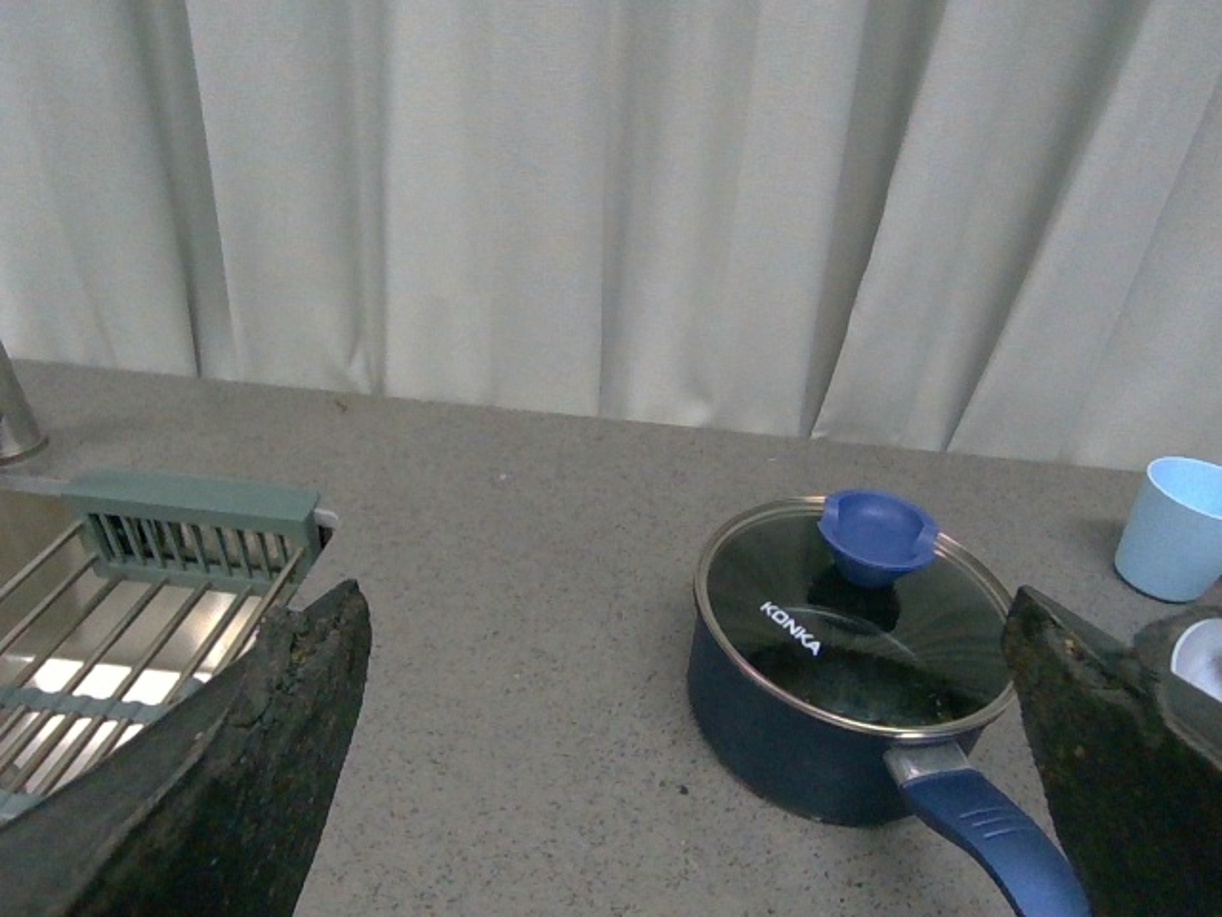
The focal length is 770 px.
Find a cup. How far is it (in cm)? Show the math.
Location: (1169, 554)
Edge pixels: (1168, 457), (1168, 600)
Size in the image = 600 − 457 = 143 px
Actual size ≈ 10.4 cm
Depth = focal length × actual size ÷ size in the image = 770 × 10.4 ÷ 143 = 56.0 cm
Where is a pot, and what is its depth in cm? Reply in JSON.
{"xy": [846, 698], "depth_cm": 34.4}
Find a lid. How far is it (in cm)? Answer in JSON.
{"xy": [833, 658], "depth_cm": 36.1}
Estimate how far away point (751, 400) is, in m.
0.689
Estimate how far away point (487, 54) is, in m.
0.557
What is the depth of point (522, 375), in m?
0.702
